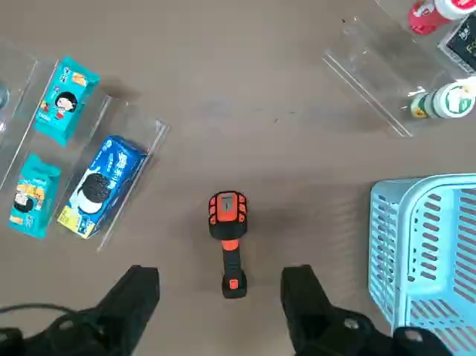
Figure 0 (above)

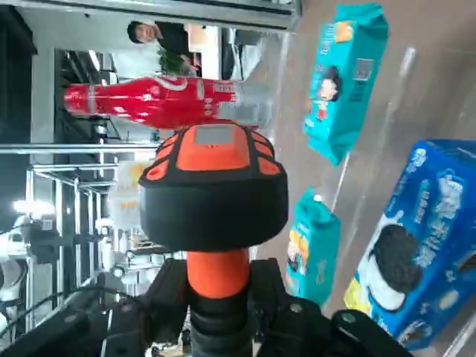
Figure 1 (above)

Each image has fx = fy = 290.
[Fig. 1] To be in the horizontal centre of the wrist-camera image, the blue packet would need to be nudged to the left.
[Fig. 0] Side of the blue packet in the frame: left.
